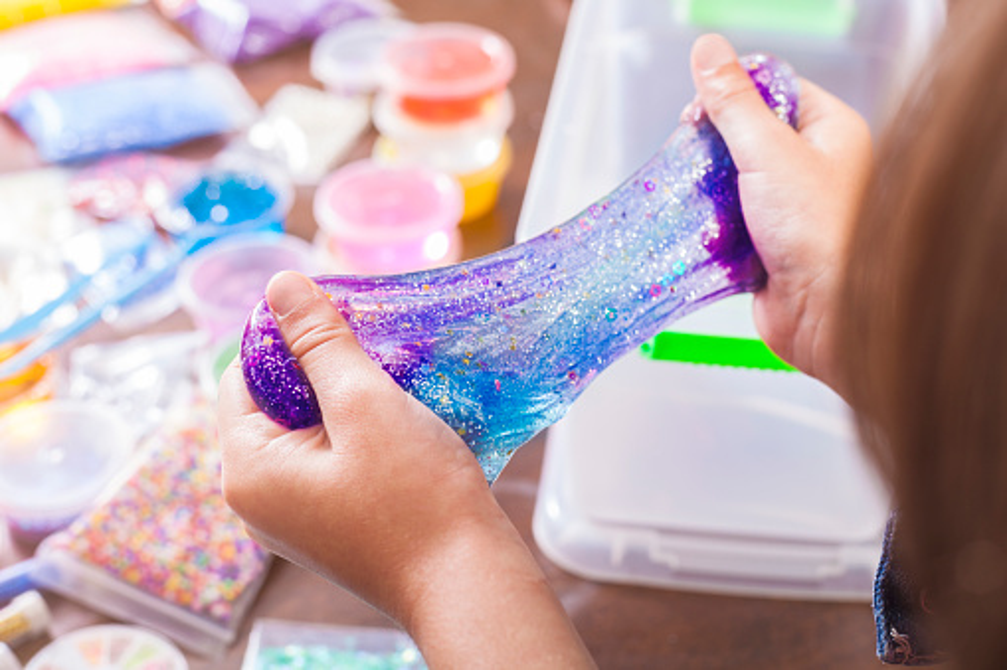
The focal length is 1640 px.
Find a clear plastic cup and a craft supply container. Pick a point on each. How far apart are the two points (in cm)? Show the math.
Clear plastic cup: pixel (390, 218), depth ≈ 67.8 cm
Craft supply container: pixel (452, 149), depth ≈ 71.4 cm
Gap in the image plane ≈ 4.1 cm
Depth gap = 71.4 - 67.8 = 3.6 cm
Distance = sqrt(gap in the image plane^2 + depth gap^2) = sqrt(4.1^2 + 3.6^2) = 5.5 cm
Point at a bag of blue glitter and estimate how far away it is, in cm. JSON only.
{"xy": [133, 111], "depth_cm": 74.9}
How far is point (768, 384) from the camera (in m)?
0.596
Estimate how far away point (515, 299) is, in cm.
48.5
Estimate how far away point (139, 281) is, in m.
0.663
